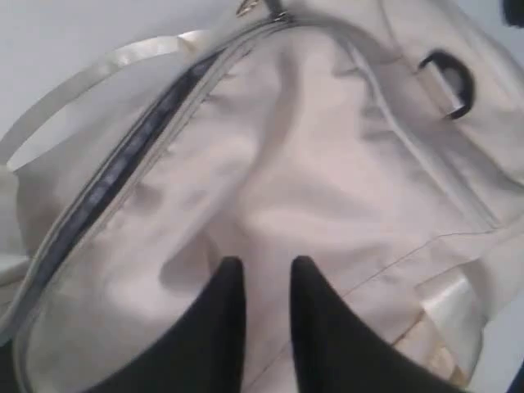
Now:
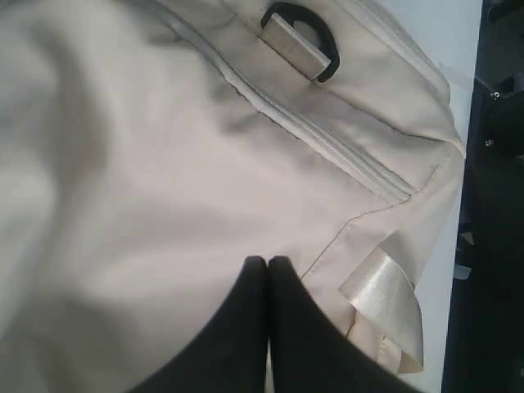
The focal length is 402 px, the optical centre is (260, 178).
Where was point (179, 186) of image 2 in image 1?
[315, 166]
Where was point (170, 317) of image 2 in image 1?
[280, 256]
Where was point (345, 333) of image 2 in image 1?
[409, 325]
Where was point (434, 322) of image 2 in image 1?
[503, 368]
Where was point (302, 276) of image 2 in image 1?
[387, 266]
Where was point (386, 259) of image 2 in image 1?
[461, 278]
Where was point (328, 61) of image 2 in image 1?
[461, 105]
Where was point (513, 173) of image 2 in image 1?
out of view
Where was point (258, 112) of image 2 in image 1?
[391, 131]
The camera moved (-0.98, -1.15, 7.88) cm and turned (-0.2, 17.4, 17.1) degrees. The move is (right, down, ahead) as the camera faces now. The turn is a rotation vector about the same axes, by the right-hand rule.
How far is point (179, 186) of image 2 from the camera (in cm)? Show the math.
Same point in image 1: (315, 166)
Lens distortion: small
With the camera's turn undone = (315, 166) rotated by (0.2, -17.4, -17.1) degrees = (188, 167)
Parallax in y = 167 - 186 = -19 px
Pixels from centre = 167 - 178 = -11 px
Depth = (focal length * move down - pixels from centre * move ahead) / parallax = (402 * (-1.15) - (-11) * 7.88) / (-19) = (-462.3 - (-86.68)) / (-19) = -375.62 / (-19) = 19.8 cm
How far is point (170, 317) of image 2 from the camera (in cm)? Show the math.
Same point in image 1: (280, 256)
Lens distortion: small
With the camera's turn undone = (280, 256) rotated by (0.2, -17.4, -17.1) degrees = (180, 265)
Parallax in y = 265 - 317 = -52 px
Pixels from centre = 265 - 178 = 87 px
Depth = (focal length * move down - pixels from centre * move ahead) / parallax = (402 * (-1.15) - 87 * 7.88) / (-52) = (-462.3 - 685.56) / (-52) = -1147.86 / (-52) = 22.1 cm
